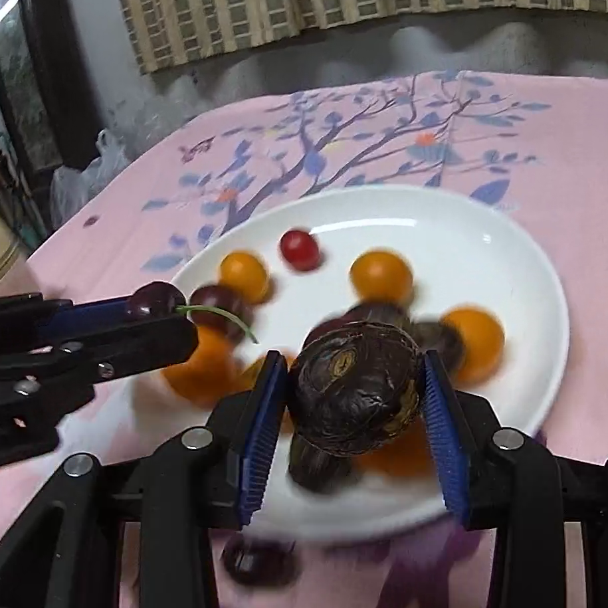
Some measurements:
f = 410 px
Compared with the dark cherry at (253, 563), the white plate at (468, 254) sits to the right in the photo.
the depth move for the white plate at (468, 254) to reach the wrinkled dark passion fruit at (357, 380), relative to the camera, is closer
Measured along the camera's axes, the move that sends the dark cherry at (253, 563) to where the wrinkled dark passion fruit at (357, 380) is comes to 42mm right, 94mm up and 27mm back.
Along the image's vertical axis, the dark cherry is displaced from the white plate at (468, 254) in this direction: down.
